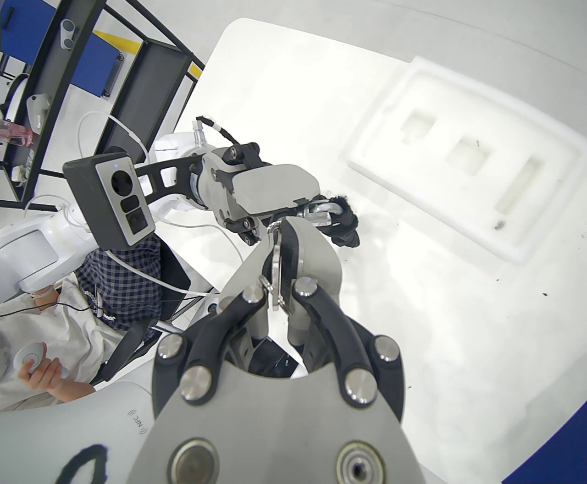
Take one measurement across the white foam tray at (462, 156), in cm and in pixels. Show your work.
Actual size ≈ 21.5 cm
Edges: (435, 216), (508, 95)
Apparent size = √((508 − 435)² + (216 − 95)²) = 141 px
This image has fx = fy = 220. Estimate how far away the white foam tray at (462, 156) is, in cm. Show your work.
Depth = focal length × actual size / apparent size = 220 × 21.5 / 141 = 33.5 cm
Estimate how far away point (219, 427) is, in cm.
5.1
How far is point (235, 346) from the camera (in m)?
0.075
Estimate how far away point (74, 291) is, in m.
0.697
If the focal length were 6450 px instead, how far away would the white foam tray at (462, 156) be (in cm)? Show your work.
Depth = focal length × actual size / apparent size = 6450 × 21.5 / 141 = 983.5 cm
